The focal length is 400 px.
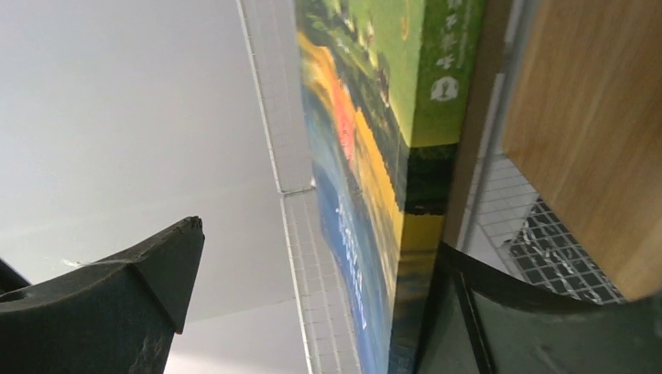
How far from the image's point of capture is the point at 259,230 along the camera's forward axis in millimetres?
723

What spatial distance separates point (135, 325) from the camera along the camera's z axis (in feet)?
0.300

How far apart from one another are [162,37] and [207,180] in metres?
0.231

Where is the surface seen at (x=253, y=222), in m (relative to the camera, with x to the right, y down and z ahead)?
(-0.139, 0.063, 0.704)

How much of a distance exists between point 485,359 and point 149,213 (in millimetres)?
651

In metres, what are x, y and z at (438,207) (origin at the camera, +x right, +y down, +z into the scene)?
(0.020, 0.004, 0.074)

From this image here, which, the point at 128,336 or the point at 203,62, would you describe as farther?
the point at 203,62

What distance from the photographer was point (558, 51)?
307 millimetres

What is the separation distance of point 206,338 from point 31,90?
61.7 cm

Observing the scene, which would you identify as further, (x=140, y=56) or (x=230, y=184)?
(x=230, y=184)

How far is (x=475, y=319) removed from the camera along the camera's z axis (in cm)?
7.6

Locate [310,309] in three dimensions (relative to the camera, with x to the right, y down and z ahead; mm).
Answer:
(-16, 95, 309)

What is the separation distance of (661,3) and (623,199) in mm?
125

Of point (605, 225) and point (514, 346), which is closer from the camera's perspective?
point (514, 346)

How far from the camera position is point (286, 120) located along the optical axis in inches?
13.37

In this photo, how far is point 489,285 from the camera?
0.083m

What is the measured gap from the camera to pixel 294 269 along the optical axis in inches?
13.09

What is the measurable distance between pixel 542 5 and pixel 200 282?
72.7cm

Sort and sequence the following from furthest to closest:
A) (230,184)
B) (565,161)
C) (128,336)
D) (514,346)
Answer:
1. (230,184)
2. (565,161)
3. (128,336)
4. (514,346)

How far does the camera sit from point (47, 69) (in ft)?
1.467

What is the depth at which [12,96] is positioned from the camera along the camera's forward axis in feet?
1.502

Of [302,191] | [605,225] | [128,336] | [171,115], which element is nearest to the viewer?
[128,336]

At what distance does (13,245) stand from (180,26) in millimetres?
478
